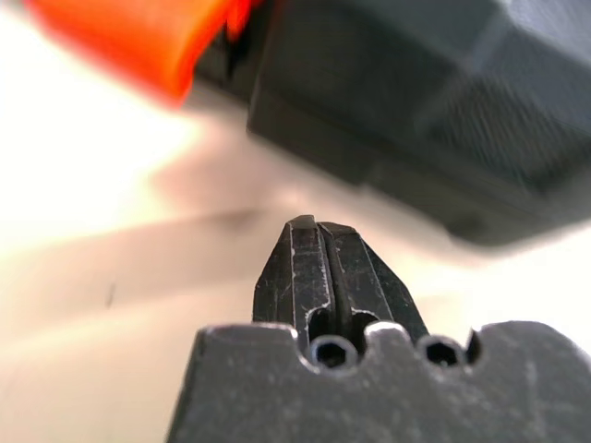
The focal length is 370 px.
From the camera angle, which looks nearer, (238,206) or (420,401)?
(420,401)

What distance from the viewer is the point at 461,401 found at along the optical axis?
0.044m

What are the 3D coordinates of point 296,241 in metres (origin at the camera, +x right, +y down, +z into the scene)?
(0.001, 0.005, 0.077)

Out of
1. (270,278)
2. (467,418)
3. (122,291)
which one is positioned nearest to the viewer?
(467,418)

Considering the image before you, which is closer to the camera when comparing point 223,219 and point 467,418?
point 467,418

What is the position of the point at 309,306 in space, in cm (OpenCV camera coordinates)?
(0.3, 1.5, 6.1)

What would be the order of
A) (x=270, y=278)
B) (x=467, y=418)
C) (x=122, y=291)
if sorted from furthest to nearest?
(x=122, y=291), (x=270, y=278), (x=467, y=418)

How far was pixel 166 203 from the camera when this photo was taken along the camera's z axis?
0.374 ft

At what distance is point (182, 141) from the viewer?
0.403 ft

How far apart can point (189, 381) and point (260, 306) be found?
0.022 metres

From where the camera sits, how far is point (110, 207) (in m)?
0.110

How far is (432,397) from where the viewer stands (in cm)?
4.4

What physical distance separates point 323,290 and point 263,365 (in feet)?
0.067

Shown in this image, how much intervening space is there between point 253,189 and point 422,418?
91 millimetres

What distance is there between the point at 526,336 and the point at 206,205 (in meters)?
0.091

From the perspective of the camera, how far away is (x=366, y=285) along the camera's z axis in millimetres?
67

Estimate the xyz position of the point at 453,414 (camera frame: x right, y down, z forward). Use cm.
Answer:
(1.9, 2.3, 4.2)

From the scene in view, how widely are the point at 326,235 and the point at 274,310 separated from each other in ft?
0.081

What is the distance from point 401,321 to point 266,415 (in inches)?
1.14

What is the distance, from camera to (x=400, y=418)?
0.042m

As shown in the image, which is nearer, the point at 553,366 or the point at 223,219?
the point at 553,366

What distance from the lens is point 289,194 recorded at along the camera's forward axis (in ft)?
0.406

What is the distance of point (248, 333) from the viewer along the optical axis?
53mm
